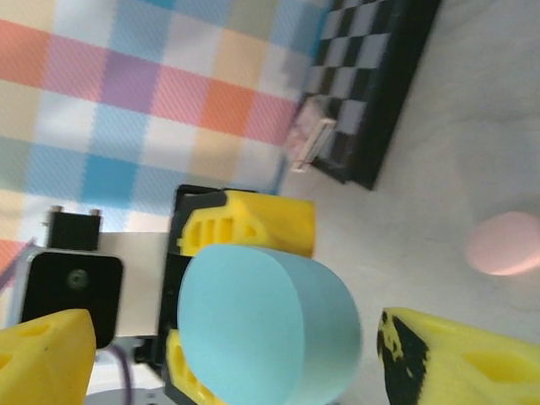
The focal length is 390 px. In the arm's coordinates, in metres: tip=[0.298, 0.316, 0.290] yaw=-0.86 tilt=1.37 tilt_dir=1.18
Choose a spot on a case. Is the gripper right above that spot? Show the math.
Case: at (268, 330)
Spot straight below the gripper: (260, 331)
Error right in the image ~ 0.002 m
Error up in the image ~ -0.001 m
Image right, in the arm's axes = (cos(yaw), sin(yaw)) = (cos(-0.86), sin(-0.86)) = (0.652, -0.758)
Image up, in the arm's axes = (-sin(yaw), cos(yaw)) = (0.758, 0.652)
Move = error right * image right + error up * image up = 0.002 * (0.652, -0.758) + (-0.001) * (0.758, 0.652) = (0.001, -0.002) m
Goal = tip + move = (0.298, 0.316) + (0.001, -0.002) = (0.299, 0.314) m
Distance to move = sqrt(0.001**2 + (-0.002)**2) = 0.002 m
Lined up (within 0.02 m)? 0.002 < 0.02, so yes
